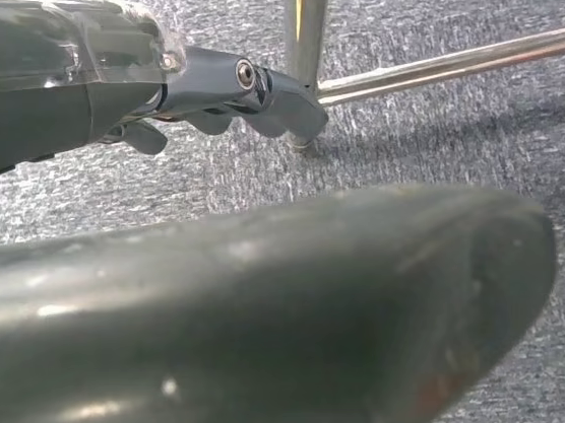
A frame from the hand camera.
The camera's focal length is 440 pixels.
[request] Range to the spot at pixel [22, 196]?
[reply] 58.3 centimeters
[request] Depth of the spot at pixel [543, 402] from the viewer?
[reply] 55.5 centimeters
[request] Report the depth value at the spot at pixel [410, 27].
[reply] 62.0 centimeters
[request] distance from camera to the spot at pixel [41, 210]?
[reply] 58.1 centimeters
